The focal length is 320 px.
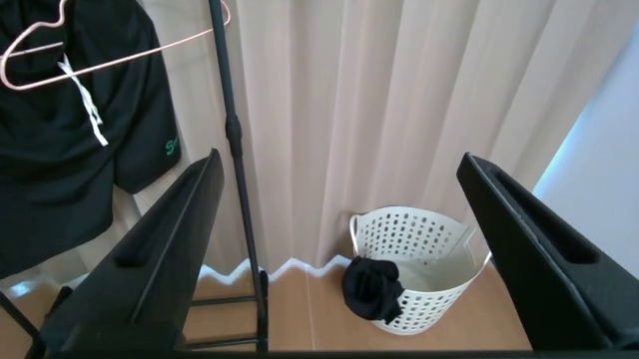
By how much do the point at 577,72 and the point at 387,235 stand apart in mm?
806

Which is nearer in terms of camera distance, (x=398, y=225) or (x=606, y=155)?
(x=606, y=155)

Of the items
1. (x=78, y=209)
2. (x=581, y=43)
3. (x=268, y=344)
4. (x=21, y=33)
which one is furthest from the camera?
(x=268, y=344)

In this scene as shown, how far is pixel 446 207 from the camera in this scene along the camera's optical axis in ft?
4.041

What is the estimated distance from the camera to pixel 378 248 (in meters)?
1.348

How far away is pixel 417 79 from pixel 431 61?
56 mm

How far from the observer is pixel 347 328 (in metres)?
1.190

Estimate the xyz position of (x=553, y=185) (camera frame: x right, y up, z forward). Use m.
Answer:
(0.808, -0.020, 1.102)

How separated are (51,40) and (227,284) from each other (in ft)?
3.299

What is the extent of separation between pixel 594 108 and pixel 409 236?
2.380ft

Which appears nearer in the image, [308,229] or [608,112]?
[608,112]

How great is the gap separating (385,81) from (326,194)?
0.412m

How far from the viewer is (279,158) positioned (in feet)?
3.366

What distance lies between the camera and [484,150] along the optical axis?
106.0 centimetres

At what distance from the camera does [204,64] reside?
82.7 centimetres

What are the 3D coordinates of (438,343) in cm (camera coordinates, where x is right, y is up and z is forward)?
(43.4, -58.9, 115.8)

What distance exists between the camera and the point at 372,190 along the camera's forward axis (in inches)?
44.09

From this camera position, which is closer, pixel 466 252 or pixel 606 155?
pixel 606 155

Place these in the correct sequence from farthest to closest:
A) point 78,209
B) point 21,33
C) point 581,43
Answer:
point 581,43 > point 78,209 > point 21,33

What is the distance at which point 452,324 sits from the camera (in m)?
1.217

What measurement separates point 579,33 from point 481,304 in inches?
39.00

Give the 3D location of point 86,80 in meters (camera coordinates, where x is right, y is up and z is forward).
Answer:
(-0.440, 0.190, 0.608)

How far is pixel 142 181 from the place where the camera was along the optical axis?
0.818 meters
